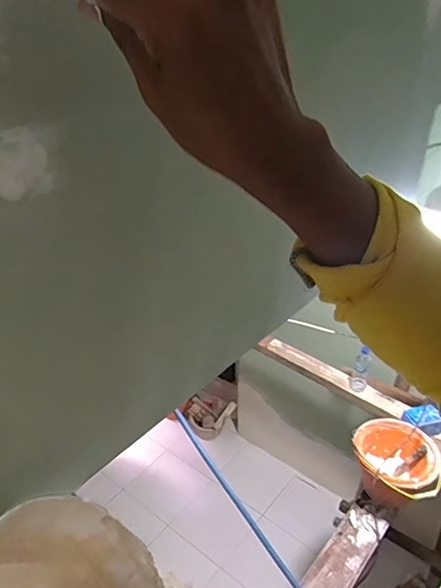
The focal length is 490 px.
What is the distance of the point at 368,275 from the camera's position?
303 mm

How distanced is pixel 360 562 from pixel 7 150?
1.708 metres

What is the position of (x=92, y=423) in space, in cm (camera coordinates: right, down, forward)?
(-12.2, 12.4, 46.1)

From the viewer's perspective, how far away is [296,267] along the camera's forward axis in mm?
339

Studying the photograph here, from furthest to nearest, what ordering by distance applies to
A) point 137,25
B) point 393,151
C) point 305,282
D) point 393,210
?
point 393,151 > point 305,282 > point 393,210 > point 137,25

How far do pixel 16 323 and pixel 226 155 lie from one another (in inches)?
10.06

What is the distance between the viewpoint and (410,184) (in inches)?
41.84

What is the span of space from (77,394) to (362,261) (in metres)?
0.295

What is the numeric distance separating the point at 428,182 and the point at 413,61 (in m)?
0.328

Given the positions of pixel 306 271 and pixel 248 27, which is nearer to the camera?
pixel 248 27

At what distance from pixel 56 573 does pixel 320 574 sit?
1.346 m

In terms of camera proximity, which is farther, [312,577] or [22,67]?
[312,577]

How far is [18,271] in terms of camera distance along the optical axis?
42.6 centimetres

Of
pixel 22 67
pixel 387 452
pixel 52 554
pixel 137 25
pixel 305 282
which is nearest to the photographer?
pixel 137 25

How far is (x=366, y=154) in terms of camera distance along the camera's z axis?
1.025 meters

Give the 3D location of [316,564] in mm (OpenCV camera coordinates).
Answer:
(314, 880, 1543)

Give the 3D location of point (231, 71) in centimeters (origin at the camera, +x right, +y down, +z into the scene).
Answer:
(0.6, -10.8, 24.2)

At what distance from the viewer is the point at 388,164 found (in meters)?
1.034

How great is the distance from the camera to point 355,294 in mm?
317

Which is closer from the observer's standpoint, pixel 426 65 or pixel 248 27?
pixel 248 27

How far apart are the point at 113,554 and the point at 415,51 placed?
79.2cm

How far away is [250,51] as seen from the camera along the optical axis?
244mm

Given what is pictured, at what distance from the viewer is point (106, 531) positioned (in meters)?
0.436
